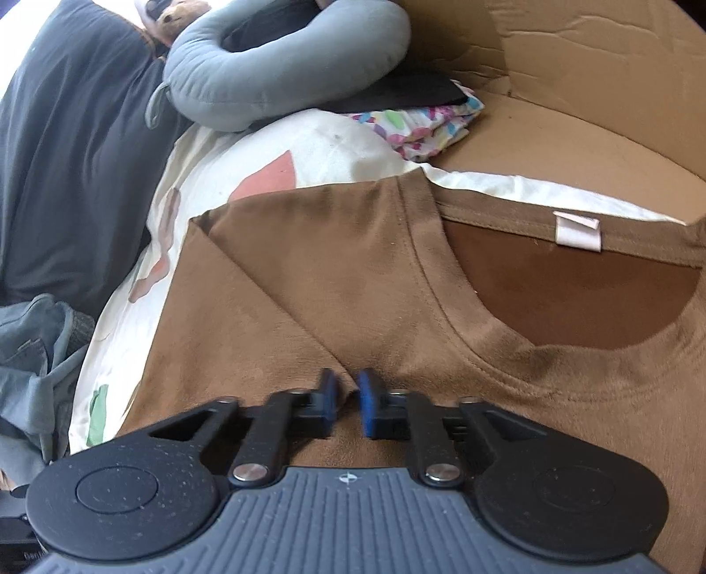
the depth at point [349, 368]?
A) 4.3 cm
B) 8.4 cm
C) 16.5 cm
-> C
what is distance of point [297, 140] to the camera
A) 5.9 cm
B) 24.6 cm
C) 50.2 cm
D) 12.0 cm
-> B
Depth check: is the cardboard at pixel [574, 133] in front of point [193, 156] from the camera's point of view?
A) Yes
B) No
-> A
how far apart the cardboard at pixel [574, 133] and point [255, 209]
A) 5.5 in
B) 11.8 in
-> B
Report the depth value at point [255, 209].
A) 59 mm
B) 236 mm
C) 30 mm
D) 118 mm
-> B
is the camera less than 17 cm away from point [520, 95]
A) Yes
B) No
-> B
